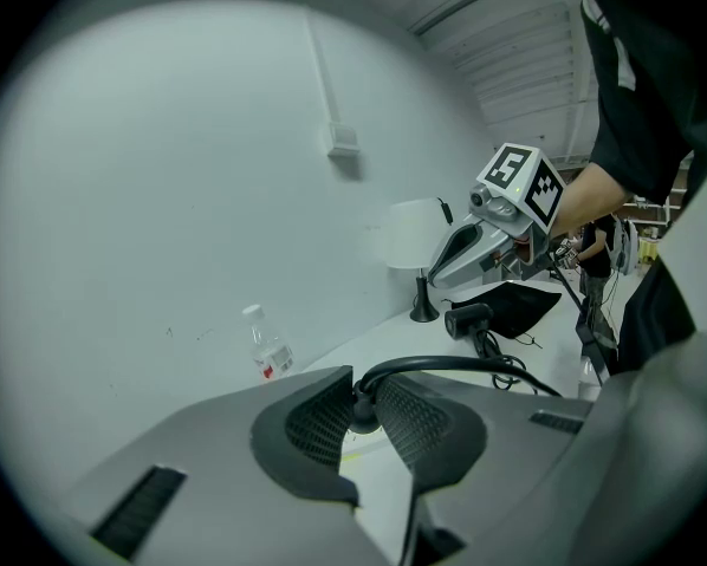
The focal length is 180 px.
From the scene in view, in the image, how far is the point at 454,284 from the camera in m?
0.19

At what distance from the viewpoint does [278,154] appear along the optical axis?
36.7cm

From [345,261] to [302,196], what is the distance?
8.27 inches

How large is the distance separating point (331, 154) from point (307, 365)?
23.24 inches

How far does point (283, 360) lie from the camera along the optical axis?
0.28 m

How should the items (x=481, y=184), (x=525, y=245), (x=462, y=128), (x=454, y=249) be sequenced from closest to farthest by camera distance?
(x=525, y=245) → (x=481, y=184) → (x=454, y=249) → (x=462, y=128)

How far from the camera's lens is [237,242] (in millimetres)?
351

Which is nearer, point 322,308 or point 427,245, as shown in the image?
point 427,245

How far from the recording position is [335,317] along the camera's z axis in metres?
0.50

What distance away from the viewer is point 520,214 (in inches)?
5.25

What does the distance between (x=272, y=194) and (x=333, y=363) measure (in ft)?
1.47

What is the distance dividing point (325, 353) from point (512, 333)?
0.51 metres

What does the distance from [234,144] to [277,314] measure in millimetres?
419

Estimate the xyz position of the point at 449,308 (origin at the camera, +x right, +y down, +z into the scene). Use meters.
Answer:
(0.334, 0.091, 0.566)

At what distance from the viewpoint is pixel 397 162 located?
1.874ft

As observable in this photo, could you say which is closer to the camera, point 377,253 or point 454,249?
point 454,249

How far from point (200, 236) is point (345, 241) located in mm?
357

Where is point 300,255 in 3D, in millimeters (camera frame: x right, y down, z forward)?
(-131, -68, 434)

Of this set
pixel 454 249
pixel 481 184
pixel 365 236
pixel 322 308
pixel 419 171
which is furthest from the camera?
pixel 419 171

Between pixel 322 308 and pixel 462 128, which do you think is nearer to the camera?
pixel 322 308

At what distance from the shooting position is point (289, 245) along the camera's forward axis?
416mm

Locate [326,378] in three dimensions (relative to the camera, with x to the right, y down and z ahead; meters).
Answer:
(-0.015, 0.053, 0.092)

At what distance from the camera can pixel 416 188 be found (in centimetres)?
63.3
